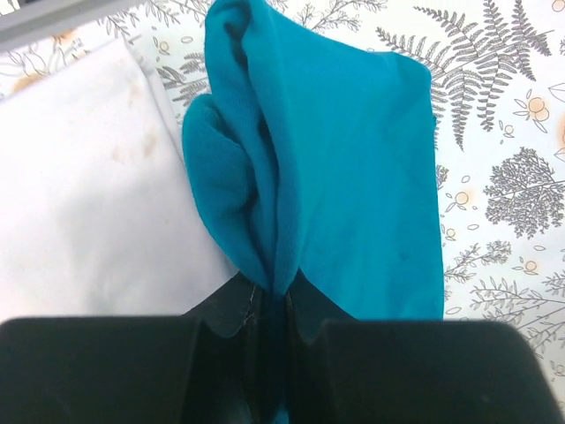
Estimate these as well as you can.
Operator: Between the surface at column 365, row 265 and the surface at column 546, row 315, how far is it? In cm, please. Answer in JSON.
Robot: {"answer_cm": 15.5}
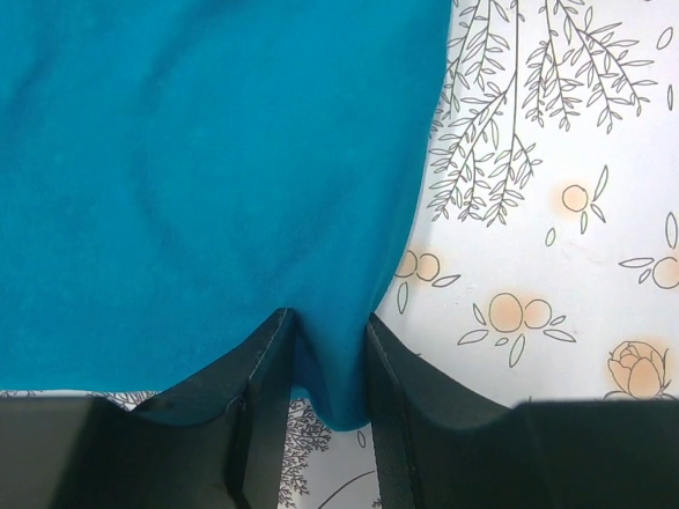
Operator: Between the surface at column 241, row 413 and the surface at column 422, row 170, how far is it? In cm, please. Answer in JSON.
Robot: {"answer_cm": 10.5}
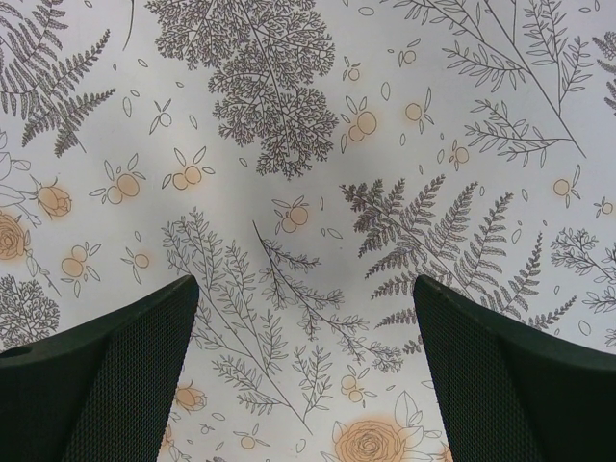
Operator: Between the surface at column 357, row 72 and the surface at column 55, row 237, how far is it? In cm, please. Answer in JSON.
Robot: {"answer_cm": 18.9}
